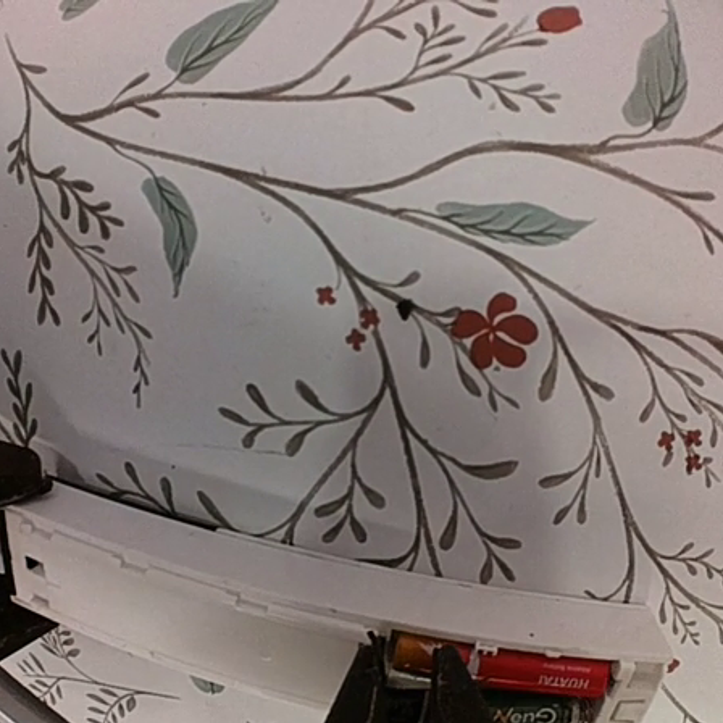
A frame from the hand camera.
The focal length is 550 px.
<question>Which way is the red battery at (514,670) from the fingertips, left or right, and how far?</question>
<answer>Right: 0.020 m</answer>
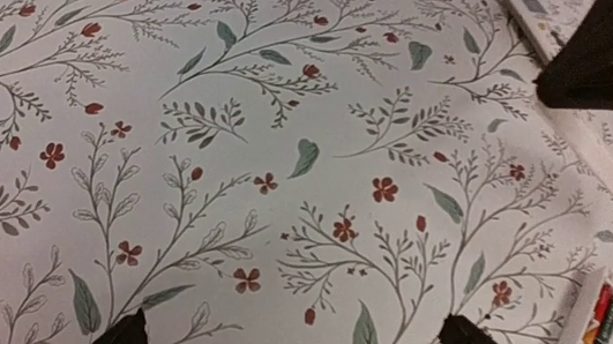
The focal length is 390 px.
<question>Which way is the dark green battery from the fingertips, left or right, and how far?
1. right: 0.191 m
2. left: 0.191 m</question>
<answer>1.</answer>
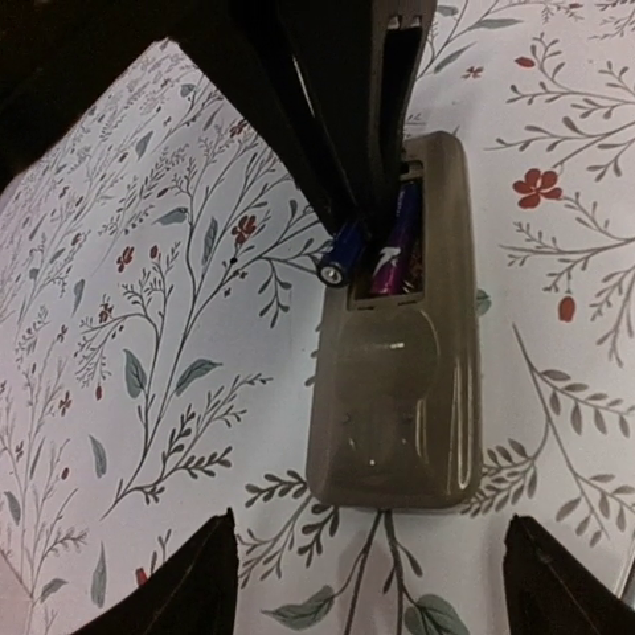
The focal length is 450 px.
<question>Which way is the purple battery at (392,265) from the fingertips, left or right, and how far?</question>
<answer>Right: 0.006 m</answer>
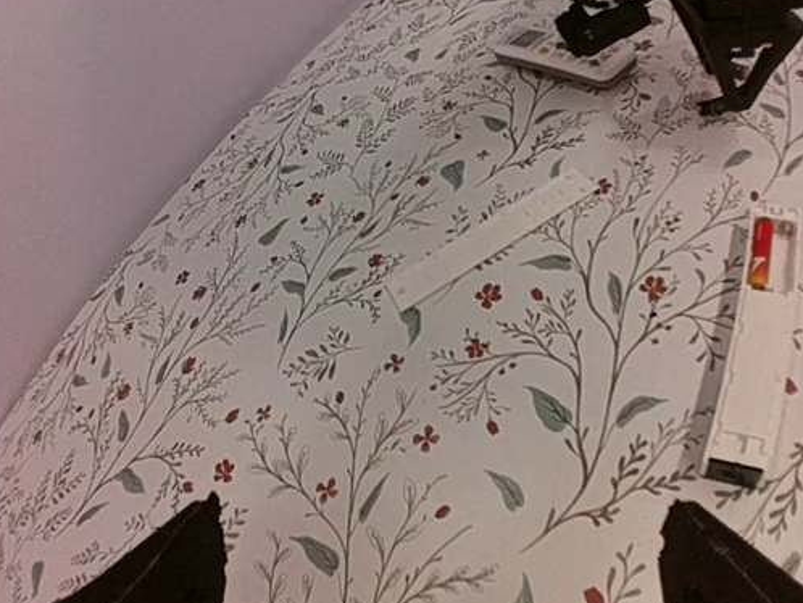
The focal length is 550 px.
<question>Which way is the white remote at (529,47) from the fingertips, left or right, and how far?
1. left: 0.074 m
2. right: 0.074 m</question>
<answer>2.</answer>
